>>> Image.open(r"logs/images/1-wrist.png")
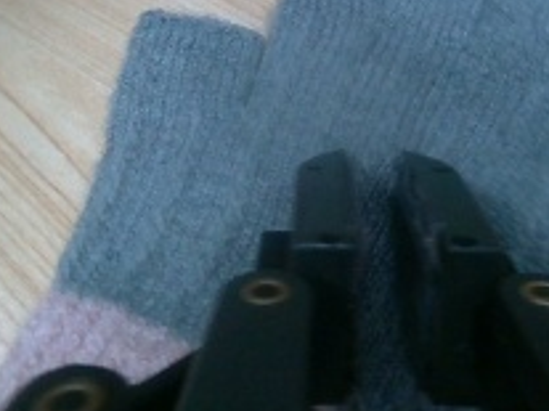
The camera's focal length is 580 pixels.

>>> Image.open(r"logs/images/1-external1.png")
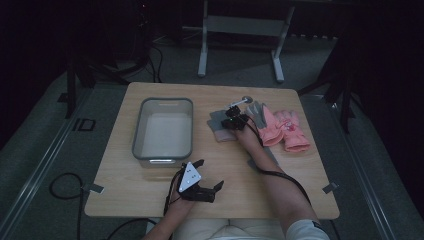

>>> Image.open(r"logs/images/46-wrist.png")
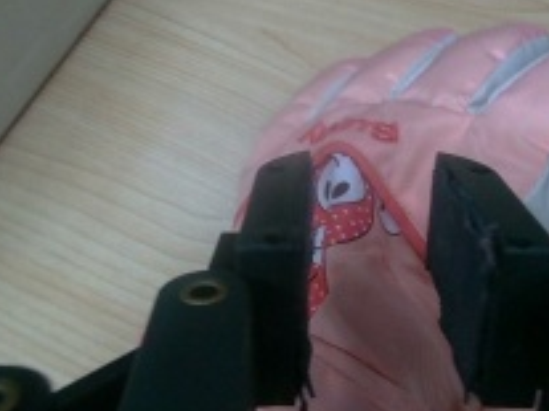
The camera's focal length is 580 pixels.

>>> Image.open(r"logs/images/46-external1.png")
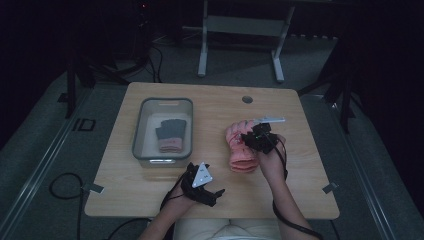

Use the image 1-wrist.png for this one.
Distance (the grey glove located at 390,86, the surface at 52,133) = 3 inches
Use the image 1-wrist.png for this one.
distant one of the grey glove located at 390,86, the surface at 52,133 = the surface at 52,133
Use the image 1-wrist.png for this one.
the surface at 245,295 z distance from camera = 3 inches
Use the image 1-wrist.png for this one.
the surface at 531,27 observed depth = 4 inches
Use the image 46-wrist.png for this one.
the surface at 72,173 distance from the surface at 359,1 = 6 inches
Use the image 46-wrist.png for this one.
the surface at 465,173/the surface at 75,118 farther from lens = the surface at 75,118
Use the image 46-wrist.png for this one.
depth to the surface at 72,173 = 10 inches
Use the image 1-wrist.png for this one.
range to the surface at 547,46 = 4 inches
